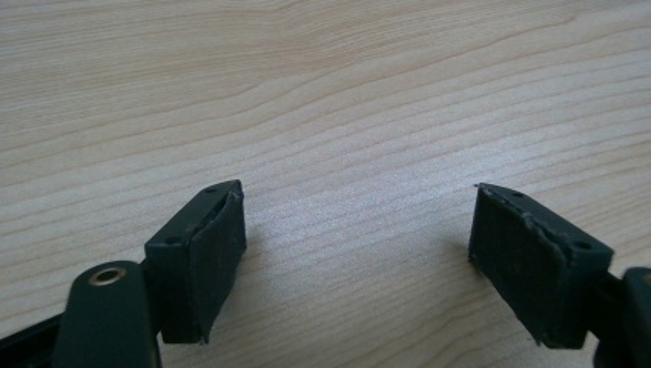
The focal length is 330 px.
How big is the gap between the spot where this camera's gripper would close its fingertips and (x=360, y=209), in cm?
0.5

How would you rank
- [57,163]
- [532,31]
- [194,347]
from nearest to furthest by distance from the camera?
[194,347], [57,163], [532,31]

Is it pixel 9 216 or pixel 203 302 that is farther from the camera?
pixel 9 216

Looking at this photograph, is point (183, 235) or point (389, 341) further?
point (389, 341)

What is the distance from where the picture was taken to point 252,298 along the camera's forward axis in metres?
0.103

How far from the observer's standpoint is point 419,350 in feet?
0.319

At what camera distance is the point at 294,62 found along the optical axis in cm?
15.0

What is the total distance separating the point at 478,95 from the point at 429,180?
0.162ft

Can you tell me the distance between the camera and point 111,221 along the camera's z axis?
114 mm

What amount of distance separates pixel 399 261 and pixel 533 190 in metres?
0.058

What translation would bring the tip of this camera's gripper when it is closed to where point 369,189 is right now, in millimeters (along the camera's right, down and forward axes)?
(6, -6, 8)

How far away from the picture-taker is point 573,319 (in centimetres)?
6.5

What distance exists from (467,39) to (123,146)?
159 millimetres

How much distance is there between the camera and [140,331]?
50 millimetres

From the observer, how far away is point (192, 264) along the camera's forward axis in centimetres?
6.5

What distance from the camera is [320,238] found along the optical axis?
0.112 metres

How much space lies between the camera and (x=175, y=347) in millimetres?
87

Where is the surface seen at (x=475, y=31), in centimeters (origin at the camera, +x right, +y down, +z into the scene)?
(7.3, -7.5, 16.1)

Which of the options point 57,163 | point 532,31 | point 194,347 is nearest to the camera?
point 194,347

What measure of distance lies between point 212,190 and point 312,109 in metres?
0.065

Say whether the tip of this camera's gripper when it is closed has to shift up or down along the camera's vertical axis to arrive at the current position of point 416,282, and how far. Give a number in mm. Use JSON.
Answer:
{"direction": "down", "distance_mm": 24}

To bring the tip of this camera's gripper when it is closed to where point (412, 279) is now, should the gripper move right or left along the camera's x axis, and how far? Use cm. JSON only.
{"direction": "right", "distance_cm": 1.8}

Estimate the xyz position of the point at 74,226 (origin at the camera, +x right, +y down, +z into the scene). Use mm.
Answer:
(-86, 14, 113)

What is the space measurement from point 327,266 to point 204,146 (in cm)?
6.6

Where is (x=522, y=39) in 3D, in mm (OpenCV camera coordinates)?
(95, -70, 159)

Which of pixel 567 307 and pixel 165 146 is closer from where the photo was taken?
pixel 567 307

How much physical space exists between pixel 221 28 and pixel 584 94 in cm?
16.7
